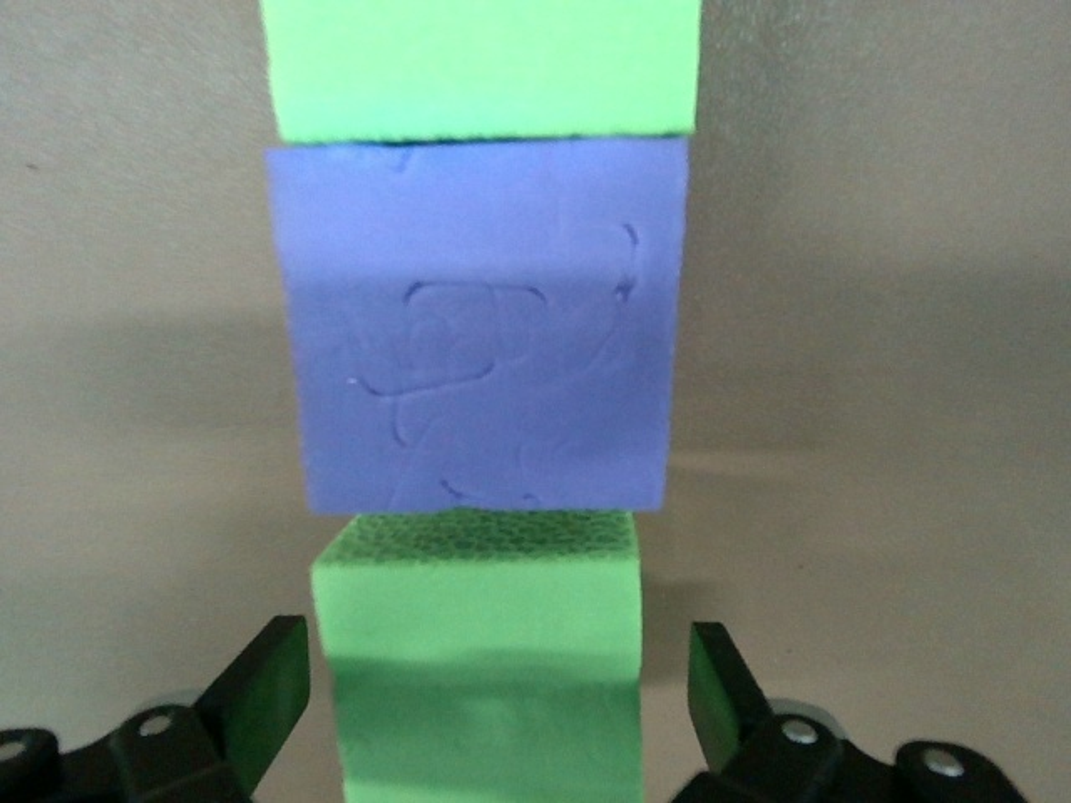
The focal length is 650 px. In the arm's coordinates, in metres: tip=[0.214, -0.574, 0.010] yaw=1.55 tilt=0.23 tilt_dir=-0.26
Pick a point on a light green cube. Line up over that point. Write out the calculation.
Light green cube: pixel (477, 661)
Where the gripper would land: (500, 653)
Gap right in the picture ≈ 0.001 m
Gap up in the picture ≈ 0.029 m
Picture right, in the arm's axes = (cos(yaw), sin(yaw)) = (cos(1.55), sin(1.55)) = (0.021, 1.000)
Picture up, in the arm's axes = (-sin(yaw), cos(yaw)) = (-1.000, 0.021)
Move = gap right × picture right + gap up × picture up = 0.001 × (0.021, 1.000) + 0.029 × (-1.000, 0.021) = (-0.029, 0.002) m
New position = tip + move = (0.214, -0.574) + (-0.029, 0.002) = (0.185, -0.572) m
Distance to move = √((-0.029)² + 0.002²) = 0.029 m
Lined up before moving (within 0.02 m)? 0.029 ≥ 0.02, so no
